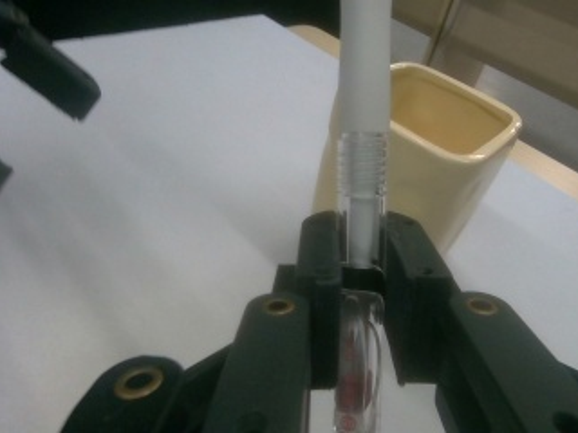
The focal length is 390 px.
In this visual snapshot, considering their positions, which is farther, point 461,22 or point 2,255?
point 461,22

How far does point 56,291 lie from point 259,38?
1.305ft

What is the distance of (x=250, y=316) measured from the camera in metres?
0.070

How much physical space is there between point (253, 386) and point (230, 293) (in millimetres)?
185

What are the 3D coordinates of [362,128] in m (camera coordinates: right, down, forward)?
(0.018, -0.021, 0.094)

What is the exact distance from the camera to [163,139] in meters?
0.330

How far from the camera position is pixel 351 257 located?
9.6cm

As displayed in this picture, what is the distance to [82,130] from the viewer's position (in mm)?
325

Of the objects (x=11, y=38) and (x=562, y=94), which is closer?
(x=11, y=38)

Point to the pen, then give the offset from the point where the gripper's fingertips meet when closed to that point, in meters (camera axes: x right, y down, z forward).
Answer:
(365, 92), offset (0.000, -0.039, -0.017)

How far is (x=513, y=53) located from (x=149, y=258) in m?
1.545

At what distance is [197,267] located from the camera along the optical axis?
0.245m

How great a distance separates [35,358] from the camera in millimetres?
198

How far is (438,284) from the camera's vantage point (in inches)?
2.88

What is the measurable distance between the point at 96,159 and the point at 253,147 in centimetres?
11.9

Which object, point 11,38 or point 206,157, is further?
point 206,157

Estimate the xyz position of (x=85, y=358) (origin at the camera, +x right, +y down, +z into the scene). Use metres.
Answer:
(-0.099, 0.070, 0.200)

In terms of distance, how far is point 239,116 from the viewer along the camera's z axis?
36.9cm
